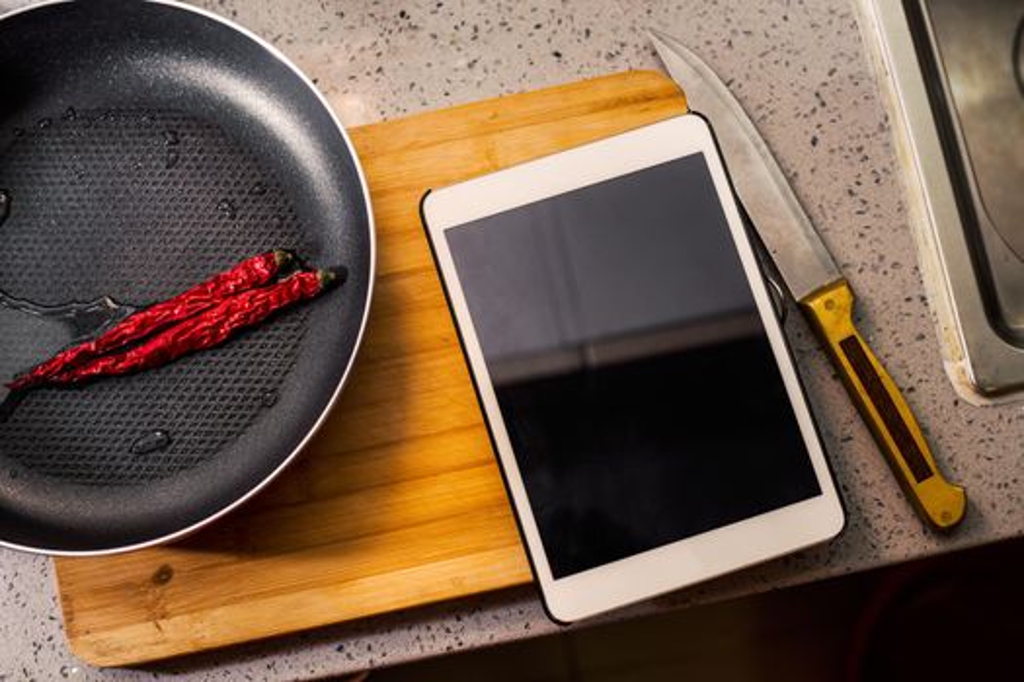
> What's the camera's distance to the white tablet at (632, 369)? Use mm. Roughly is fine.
614 mm
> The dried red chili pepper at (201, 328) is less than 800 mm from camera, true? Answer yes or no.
yes
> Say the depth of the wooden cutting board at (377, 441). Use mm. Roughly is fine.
630 mm
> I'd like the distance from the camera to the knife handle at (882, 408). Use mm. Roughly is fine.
636 mm
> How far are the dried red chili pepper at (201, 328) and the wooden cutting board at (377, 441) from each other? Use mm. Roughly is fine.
94 mm
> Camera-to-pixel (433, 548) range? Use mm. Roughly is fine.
622 mm
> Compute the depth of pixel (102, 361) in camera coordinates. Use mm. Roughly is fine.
613 mm
